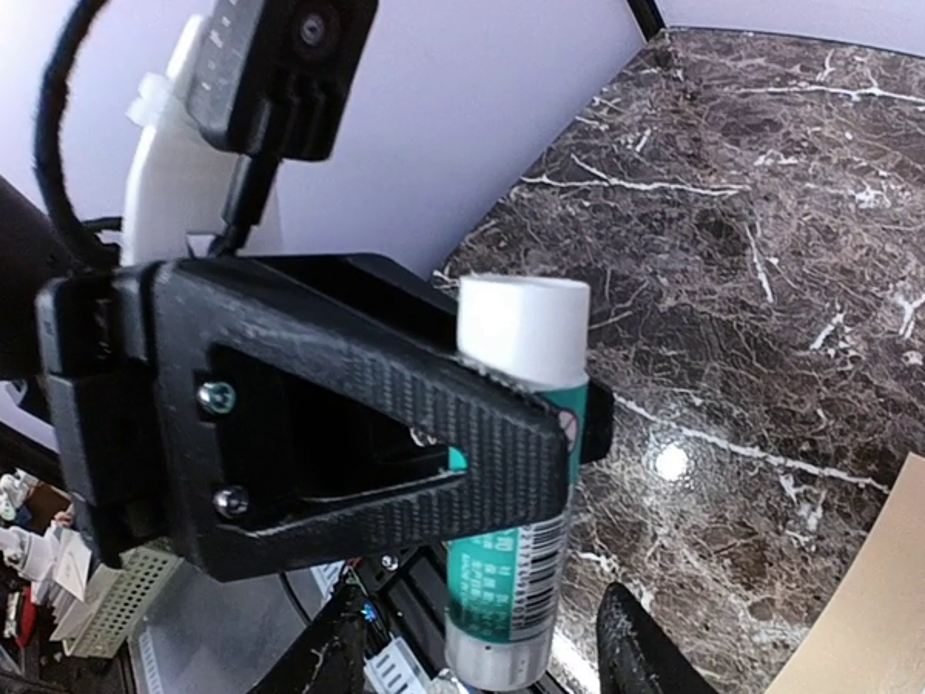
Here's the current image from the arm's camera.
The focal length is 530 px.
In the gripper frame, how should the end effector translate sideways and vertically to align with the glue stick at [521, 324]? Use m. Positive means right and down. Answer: 0.006, -0.055
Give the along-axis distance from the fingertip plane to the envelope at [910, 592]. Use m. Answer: 0.067
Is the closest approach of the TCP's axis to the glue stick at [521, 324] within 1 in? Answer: No
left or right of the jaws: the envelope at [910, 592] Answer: right
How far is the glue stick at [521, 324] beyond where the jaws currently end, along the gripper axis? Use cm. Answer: 1.1
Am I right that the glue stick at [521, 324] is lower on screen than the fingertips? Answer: No
